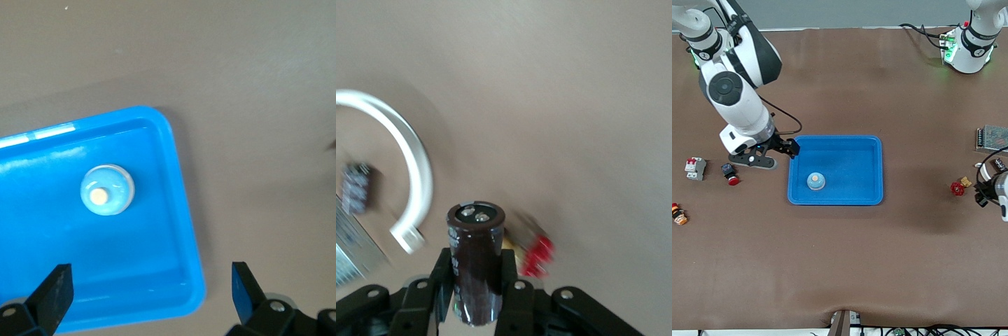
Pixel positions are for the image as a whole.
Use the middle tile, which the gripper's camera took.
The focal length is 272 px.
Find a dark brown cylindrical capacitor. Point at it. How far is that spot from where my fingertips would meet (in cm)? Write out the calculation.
Where the fingertips would meet: at (477, 273), depth ≈ 16.4 cm
Dark brown cylindrical capacitor: at (476, 252), depth ≈ 12.6 cm
Ahead = object depth - fingertip depth = 12.6 - 16.4 = -3.8 cm
Right of the fingertips ≈ 0.2 cm
Down from the fingertips ≈ -2.4 cm
Distance = sqrt(ahead^2 + right^2 + down^2) = sqrt((-3.8)^2 + 0.2^2 + (-2.4)^2) = 4.5 cm
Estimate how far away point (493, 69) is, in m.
0.228
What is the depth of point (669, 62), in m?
0.198
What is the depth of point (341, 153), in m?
0.292
